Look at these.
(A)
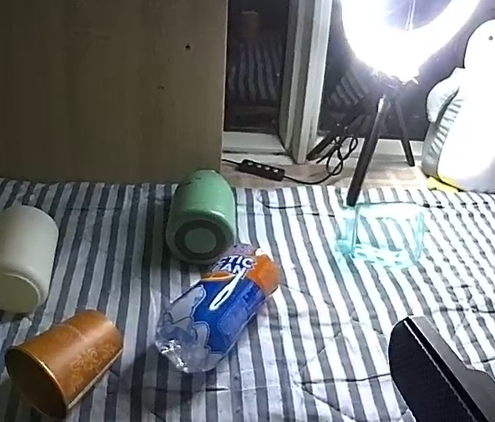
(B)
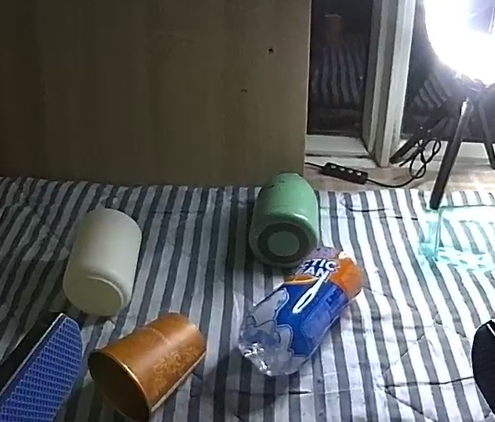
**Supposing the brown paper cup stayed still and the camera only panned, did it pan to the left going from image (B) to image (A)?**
no

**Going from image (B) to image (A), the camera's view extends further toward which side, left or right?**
right

